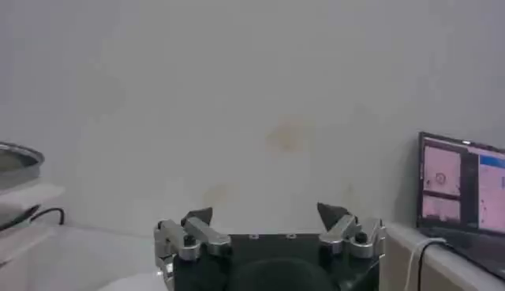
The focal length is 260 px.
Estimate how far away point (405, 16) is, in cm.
64.1
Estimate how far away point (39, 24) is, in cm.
58.6
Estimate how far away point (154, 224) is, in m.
0.641
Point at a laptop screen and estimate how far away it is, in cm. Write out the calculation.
Pixel: (461, 185)
Opposite edges: (460, 229), (462, 140)
Size in pixels = √((462 − 460)² + (229 − 140)²) = 89 px
True size ≈ 22.4 cm
Depth = focal length × true size / size in pixels = 260 × 22.4 / 89 = 65.4 cm
